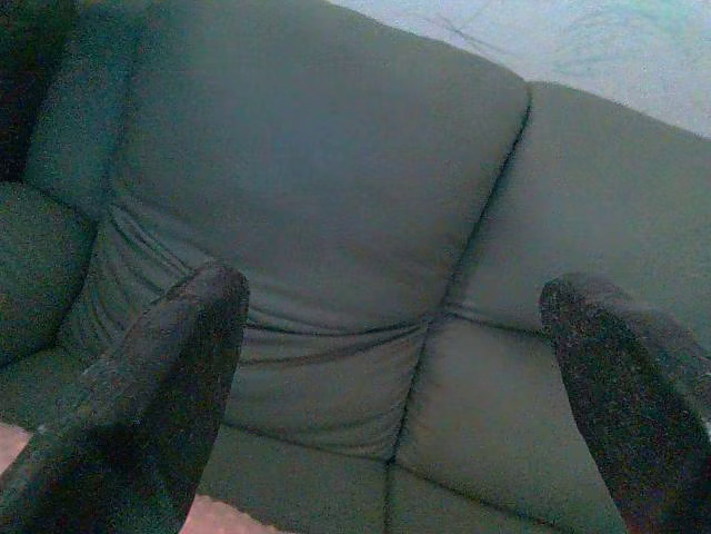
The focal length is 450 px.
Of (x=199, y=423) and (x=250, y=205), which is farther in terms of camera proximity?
(x=250, y=205)

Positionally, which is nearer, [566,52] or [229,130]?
[229,130]

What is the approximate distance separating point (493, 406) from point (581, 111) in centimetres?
43.2

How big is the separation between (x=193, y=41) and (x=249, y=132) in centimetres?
14.1

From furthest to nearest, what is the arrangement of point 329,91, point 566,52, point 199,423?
point 566,52, point 329,91, point 199,423

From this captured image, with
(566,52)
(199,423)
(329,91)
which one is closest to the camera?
(199,423)

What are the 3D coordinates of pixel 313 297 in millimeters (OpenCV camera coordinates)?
(-55, 45, 586)

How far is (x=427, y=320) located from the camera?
25.90 inches

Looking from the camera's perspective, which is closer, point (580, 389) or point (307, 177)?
point (580, 389)

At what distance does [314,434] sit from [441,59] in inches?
20.67

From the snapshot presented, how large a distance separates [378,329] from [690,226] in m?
0.433

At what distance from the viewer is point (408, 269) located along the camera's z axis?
1.957 feet

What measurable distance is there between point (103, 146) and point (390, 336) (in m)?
0.494

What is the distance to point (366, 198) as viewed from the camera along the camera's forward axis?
554 mm

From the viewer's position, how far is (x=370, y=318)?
1.994ft

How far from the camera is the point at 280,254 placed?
571 mm

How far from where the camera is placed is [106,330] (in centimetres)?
58.1

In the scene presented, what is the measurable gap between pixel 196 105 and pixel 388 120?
24.0 cm

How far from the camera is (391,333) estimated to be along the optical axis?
24.72 inches

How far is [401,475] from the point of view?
2.012ft

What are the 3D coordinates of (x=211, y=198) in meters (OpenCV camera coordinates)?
(-0.182, -0.082, 0.562)

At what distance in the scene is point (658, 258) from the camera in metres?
0.581

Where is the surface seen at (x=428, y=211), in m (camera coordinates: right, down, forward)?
(0.092, -0.066, 0.571)
